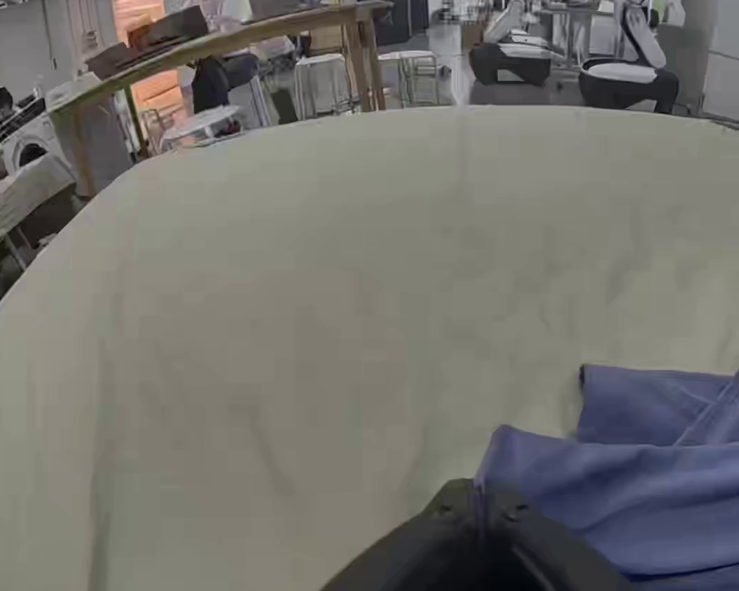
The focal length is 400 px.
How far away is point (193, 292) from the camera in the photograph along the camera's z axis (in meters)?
0.400

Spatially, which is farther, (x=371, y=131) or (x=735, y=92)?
(x=735, y=92)

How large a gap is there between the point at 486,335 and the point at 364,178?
0.336 metres

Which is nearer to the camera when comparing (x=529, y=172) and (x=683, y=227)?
(x=683, y=227)

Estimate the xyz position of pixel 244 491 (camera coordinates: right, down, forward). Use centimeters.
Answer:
(-8.2, 11.6, 22.2)

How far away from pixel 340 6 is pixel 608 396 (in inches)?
63.61

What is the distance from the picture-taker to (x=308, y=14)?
4.315 feet

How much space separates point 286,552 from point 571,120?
0.803 m

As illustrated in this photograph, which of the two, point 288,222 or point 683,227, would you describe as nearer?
point 683,227

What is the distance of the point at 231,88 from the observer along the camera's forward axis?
2.198m

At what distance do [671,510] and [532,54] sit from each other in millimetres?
3649

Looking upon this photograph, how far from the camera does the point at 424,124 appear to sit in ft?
2.338

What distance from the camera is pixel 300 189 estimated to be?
1.806 feet

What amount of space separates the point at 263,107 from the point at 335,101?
0.510 metres

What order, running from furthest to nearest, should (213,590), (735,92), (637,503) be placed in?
(735,92)
(213,590)
(637,503)

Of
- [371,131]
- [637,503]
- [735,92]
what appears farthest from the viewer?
[735,92]

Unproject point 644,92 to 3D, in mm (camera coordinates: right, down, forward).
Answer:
(1749, -1436, 2017)

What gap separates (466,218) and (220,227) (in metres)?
0.311

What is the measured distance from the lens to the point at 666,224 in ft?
1.143

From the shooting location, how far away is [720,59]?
1.734 meters

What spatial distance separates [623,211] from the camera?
0.380m

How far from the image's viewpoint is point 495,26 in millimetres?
2838

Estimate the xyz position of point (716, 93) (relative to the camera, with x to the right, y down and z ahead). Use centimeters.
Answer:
(240.5, -159.0, 190.0)
